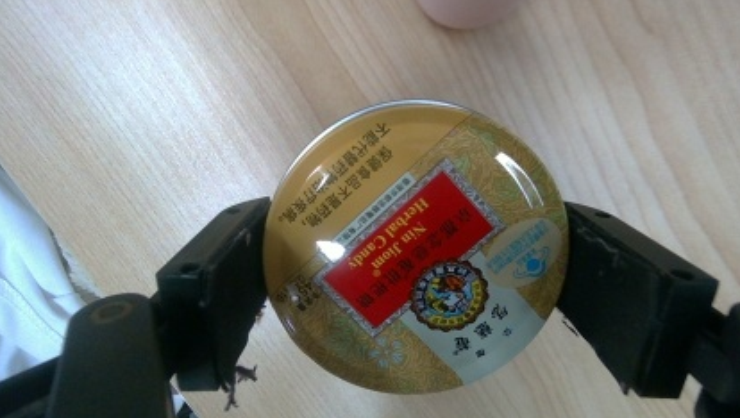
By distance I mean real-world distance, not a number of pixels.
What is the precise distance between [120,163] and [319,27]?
0.320 ft

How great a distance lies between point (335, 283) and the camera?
84 mm

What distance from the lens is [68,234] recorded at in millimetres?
160

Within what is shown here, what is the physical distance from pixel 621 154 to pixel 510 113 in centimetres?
5.4

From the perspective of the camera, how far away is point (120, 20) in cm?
15.0

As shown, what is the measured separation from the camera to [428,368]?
87 millimetres

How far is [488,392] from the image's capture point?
0.593 ft

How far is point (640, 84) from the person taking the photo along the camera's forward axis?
6.53 inches

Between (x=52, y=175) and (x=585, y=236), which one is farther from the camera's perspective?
(x=52, y=175)

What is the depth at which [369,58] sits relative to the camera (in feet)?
0.516

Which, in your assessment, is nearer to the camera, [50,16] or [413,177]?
[413,177]

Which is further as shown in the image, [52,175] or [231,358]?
[52,175]

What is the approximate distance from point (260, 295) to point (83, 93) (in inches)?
5.01

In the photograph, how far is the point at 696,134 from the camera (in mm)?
171

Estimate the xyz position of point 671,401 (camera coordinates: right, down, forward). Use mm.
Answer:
(146, 94, 188)

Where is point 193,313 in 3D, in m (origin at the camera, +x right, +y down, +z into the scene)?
(-0.030, 0.018, 0.067)

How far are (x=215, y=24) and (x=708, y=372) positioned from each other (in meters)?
0.177
